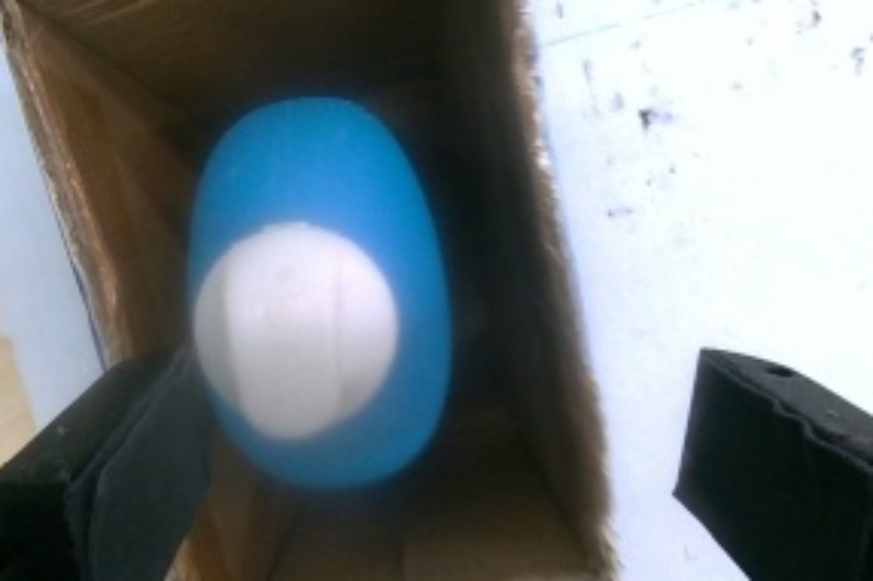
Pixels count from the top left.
[request] Along its longest axis, how long is the bottle at (x=415, y=287)? Answer in mm. Roughly is fine. Answer in JSON.
[reply] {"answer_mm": 83}
[request] From the camera's point of view, is the bottle at (x=415, y=287) or the white cap at (x=296, y=336) farther away? Answer in JSON.
[reply] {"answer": "bottle"}
